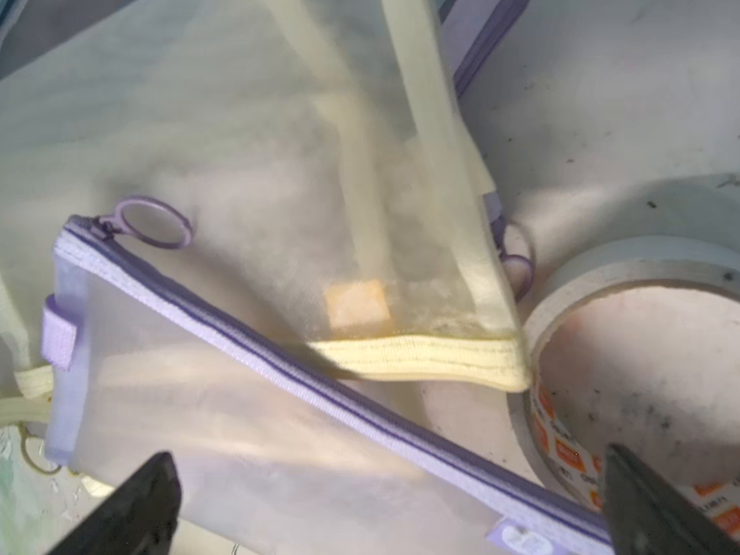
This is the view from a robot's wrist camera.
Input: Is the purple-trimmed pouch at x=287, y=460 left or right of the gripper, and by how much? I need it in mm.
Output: Left 35 mm
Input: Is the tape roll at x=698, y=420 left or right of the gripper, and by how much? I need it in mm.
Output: Right 104 mm
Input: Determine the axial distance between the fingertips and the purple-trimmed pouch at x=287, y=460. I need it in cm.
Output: Roughly 4.6 cm
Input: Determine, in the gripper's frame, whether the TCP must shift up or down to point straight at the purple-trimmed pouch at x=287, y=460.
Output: Down
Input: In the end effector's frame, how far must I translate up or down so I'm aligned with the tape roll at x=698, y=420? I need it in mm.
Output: Down 34 mm
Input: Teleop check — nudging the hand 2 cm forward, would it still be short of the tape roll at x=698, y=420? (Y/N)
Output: Y
